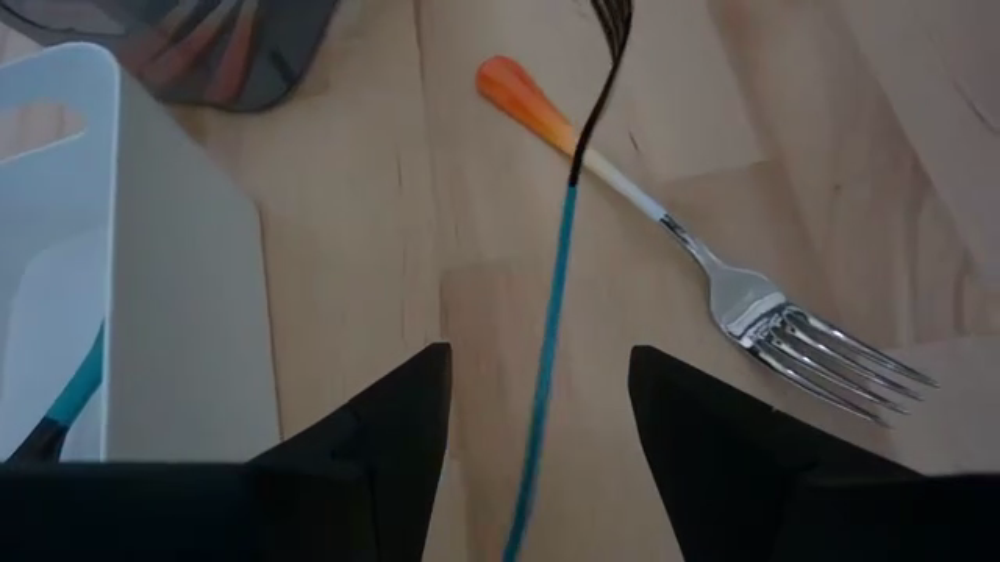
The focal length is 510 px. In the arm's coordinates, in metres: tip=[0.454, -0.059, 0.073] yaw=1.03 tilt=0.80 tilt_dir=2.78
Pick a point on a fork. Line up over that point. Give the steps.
Fork: at (810, 352)
Where the gripper would land: (572, 428)
Offset right in the image ≈ 0.080 m
Offset up in the image ≈ 0.021 m
Image right, in the arm's axes = (cos(yaw), sin(yaw)) = (cos(1.03), sin(1.03)) = (0.515, 0.857)
Image up, in the arm's axes = (-sin(yaw), cos(yaw)) = (-0.857, 0.515)
Move = offset right * image right + offset up * image up = 0.080 * (0.515, 0.857) + 0.021 * (-0.857, 0.515) = (0.023, 0.079) m
Target = tip + move = (0.454, -0.059) + (0.023, 0.079) = (0.477, 0.020) m
Length of the move = sqrt(0.023^2 + 0.079^2) = 0.082 m
Already lined up (within 0.02 m)? 0.082 >= 0.02, so no
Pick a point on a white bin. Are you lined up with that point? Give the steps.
White bin: at (130, 224)
Where the gripper would land: (572, 428)
Offset right in the image ≈ -0.111 m
Offset up in the image ≈ 0.044 m
Image right, in the arm's axes = (cos(yaw), sin(yaw)) = (cos(1.03), sin(1.03)) = (0.515, 0.857)
Image up, in the arm's axes = (-sin(yaw), cos(yaw)) = (-0.857, 0.515)
Move = offset right * image right + offset up * image up = -0.111 * (0.515, 0.857) + 0.044 * (-0.857, 0.515) = (-0.095, -0.072) m
Target = tip + move = (0.454, -0.059) + (-0.095, -0.072) = (0.359, -0.131) m
Length of the move = sqrt((-0.095)^2 + (-0.072)^2) = 0.119 m
Lined up (within 0.02 m)? 0.119 >= 0.02, so no
